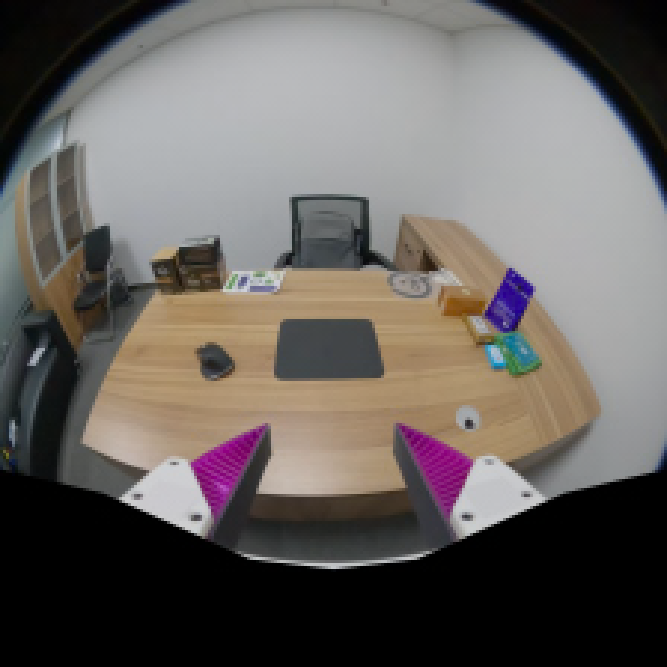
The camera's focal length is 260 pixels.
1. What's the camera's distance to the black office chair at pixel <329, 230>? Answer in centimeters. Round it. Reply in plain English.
Along the camera's viewing axis, the black office chair at pixel <329, 230> is 122 centimeters out.
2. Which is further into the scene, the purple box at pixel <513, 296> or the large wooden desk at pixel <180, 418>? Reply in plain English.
Of the purple box at pixel <513, 296> and the large wooden desk at pixel <180, 418>, the one sitting further away is the purple box.
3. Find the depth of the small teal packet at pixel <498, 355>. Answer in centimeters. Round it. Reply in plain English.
The camera sees the small teal packet at pixel <498, 355> at a depth of 63 centimeters.
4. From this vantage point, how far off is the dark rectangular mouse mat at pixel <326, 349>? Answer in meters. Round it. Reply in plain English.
Relative to the camera, the dark rectangular mouse mat at pixel <326, 349> sits at a depth of 0.65 meters.
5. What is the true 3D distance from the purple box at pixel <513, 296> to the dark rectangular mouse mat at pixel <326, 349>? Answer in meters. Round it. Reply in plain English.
The purple box at pixel <513, 296> and the dark rectangular mouse mat at pixel <326, 349> are 0.62 meters apart.
